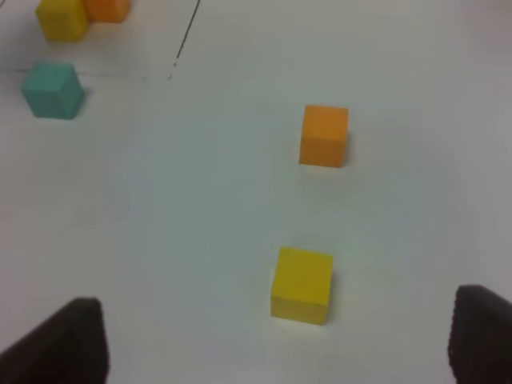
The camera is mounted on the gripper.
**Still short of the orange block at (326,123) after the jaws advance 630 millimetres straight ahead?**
nope

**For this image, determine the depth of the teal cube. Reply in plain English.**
484 millimetres from the camera.

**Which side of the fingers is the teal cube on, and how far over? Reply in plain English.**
Should be 191 millimetres left.

